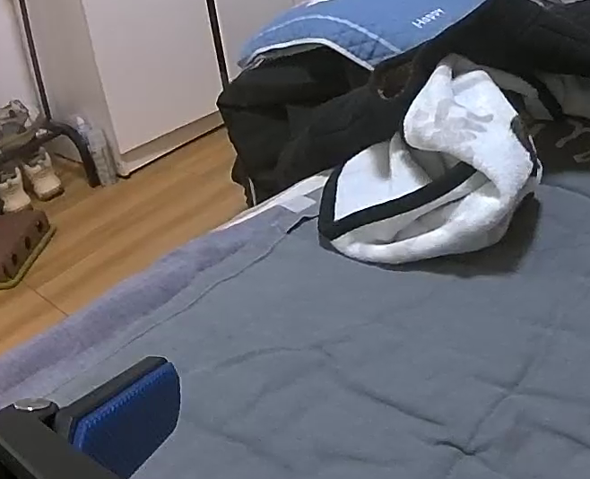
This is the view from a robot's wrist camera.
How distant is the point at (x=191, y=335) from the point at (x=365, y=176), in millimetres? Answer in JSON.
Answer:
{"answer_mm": 207}
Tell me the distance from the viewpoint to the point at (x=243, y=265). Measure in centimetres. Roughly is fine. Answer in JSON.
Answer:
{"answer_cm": 49}
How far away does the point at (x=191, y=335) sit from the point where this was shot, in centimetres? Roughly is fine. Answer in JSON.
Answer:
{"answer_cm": 43}
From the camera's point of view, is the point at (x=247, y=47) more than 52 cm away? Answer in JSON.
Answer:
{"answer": true}
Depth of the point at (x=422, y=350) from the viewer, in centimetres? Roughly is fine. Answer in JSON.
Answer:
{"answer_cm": 38}
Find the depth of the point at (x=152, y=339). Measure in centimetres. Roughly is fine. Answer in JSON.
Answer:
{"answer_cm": 43}
